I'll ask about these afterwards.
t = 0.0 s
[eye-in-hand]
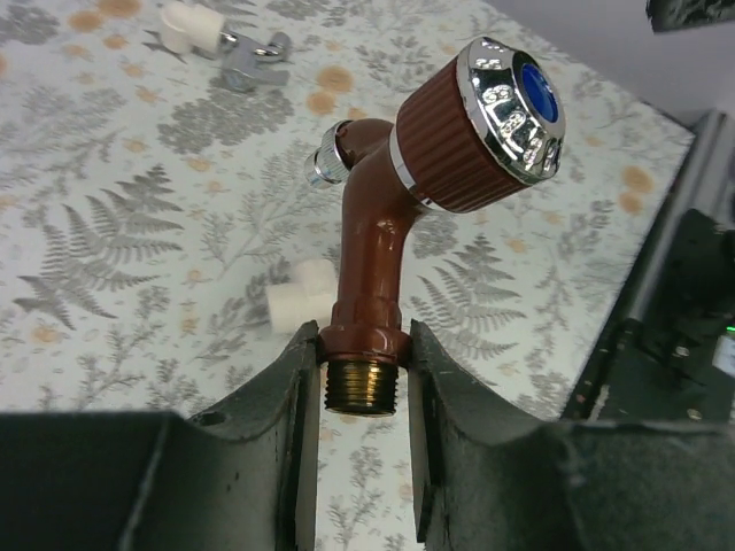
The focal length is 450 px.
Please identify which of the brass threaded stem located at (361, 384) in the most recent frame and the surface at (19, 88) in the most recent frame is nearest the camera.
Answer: the brass threaded stem located at (361, 384) in the most recent frame
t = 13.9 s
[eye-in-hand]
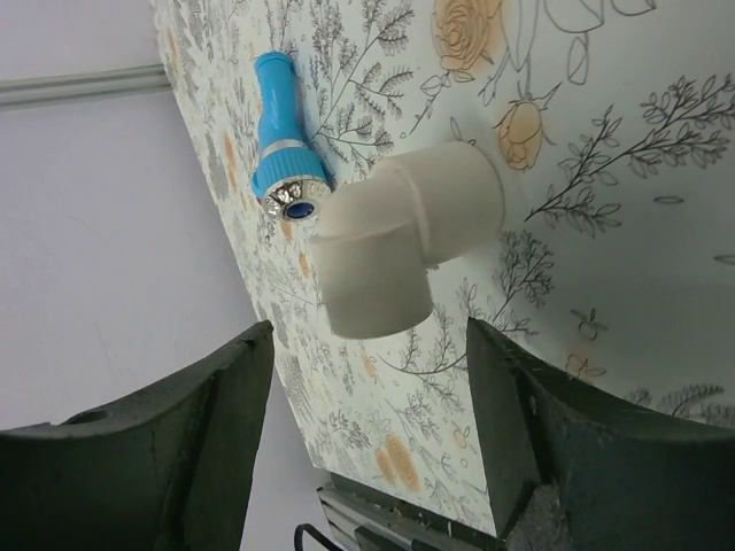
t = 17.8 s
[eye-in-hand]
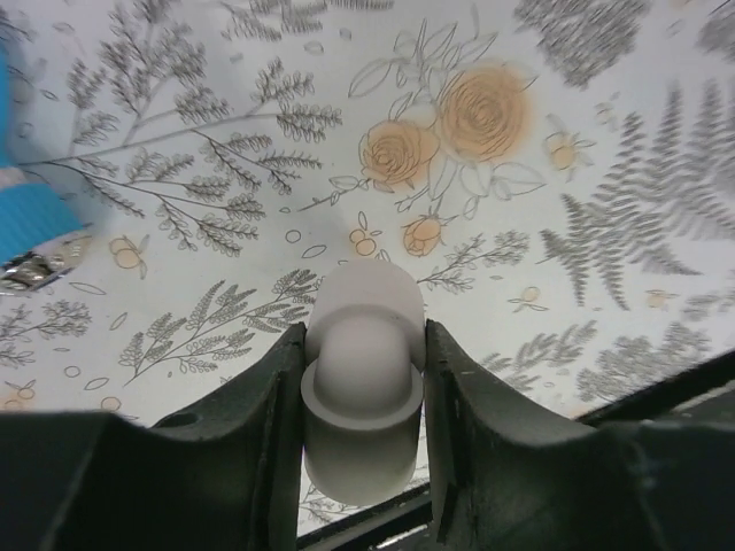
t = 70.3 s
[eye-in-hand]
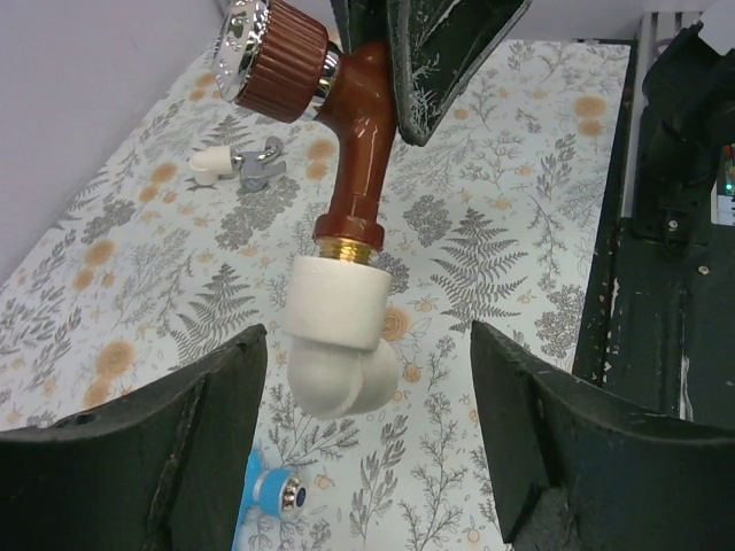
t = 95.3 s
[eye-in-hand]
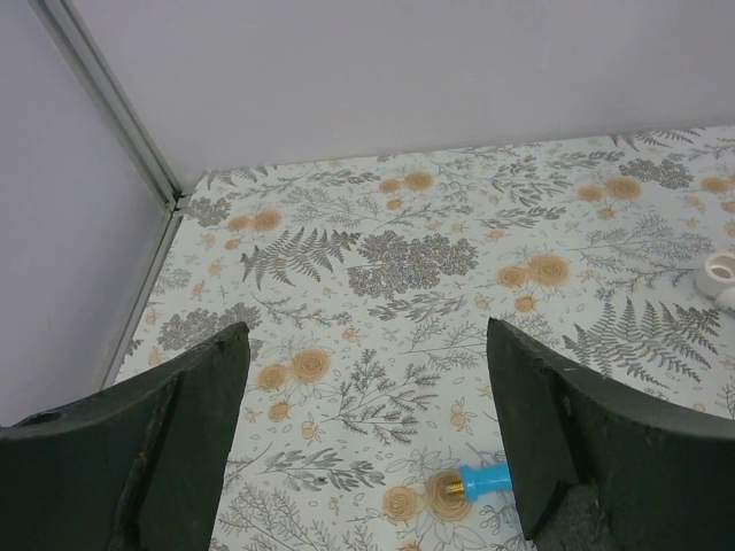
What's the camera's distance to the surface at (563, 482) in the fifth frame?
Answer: 8.9 cm
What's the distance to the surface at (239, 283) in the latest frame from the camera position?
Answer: 54.7 cm
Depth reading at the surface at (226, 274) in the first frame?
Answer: 36.3 cm
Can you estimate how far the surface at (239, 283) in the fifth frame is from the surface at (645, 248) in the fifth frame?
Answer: 47.1 cm
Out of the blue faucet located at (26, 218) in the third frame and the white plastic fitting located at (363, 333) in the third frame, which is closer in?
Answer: the white plastic fitting
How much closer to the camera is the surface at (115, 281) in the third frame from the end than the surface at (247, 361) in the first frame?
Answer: 14.8 cm
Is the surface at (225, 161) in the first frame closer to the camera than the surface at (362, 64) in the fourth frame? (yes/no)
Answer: no
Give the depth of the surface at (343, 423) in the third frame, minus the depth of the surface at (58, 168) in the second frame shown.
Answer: -57.3 cm
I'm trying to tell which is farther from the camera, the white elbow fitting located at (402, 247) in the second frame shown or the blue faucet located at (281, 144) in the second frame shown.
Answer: the blue faucet
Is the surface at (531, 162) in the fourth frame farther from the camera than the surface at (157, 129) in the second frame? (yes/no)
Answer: no
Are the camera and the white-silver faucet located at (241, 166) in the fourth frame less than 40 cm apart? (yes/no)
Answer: no
